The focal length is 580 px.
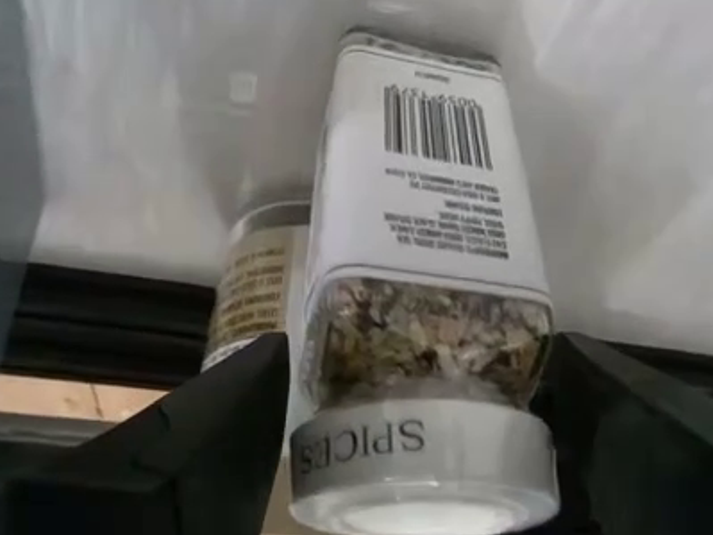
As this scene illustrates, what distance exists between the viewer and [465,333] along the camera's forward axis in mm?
91

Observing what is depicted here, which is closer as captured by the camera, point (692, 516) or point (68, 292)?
point (692, 516)

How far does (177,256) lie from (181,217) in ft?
0.085

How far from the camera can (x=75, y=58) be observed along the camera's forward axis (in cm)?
15.7

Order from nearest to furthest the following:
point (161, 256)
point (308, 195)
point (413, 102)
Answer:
point (413, 102)
point (308, 195)
point (161, 256)

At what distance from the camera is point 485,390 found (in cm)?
9.0

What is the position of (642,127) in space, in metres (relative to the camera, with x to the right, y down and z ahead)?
(0.086, -0.042, 0.169)

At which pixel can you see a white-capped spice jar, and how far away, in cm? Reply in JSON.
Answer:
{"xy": [422, 321], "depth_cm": 9.1}

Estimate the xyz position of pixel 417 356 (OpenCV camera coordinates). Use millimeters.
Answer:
(9, 14, 90)

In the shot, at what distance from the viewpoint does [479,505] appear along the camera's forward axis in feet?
0.283

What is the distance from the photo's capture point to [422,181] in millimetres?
108

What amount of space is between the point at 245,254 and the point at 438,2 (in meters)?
0.096

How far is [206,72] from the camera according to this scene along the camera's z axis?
16.0 cm

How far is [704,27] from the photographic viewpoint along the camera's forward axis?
0.466 feet

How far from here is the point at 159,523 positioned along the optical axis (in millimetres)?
56

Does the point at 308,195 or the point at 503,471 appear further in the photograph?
the point at 308,195

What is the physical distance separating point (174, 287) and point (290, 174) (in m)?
0.089
